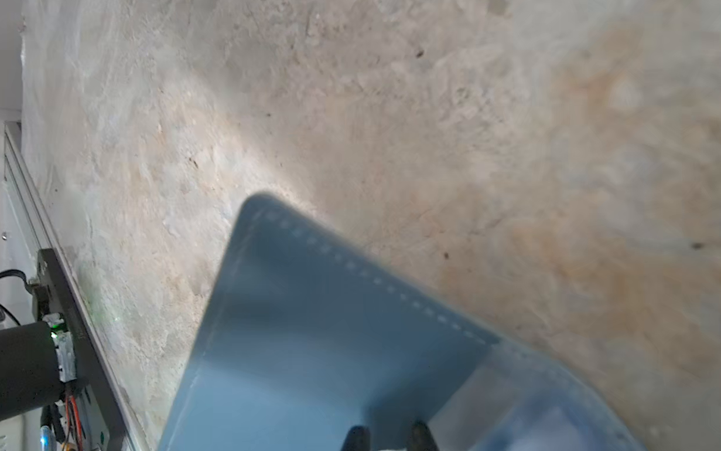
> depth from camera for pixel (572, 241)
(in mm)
82 mm
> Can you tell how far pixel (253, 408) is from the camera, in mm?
102 mm
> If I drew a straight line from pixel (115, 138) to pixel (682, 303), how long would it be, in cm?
29.3 cm
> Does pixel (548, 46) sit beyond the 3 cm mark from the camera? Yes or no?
yes
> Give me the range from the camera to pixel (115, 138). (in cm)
25.8 cm
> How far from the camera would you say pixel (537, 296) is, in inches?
3.4 in
